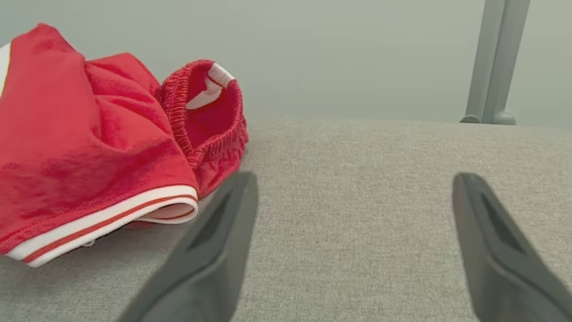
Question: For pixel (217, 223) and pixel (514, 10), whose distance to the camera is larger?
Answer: Pixel (514, 10).

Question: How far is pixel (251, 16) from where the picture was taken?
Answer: 74.8 centimeters.

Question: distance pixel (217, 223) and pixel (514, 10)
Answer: 76.3 centimeters.

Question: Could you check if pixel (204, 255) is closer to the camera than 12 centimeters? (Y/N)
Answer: Y.

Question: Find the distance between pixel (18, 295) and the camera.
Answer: 27.4 centimeters.

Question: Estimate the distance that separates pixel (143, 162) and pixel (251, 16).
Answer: 51.2 centimeters.

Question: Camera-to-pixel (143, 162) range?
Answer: 28.9 centimeters.

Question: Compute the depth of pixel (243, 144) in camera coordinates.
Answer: 39.4 centimeters.

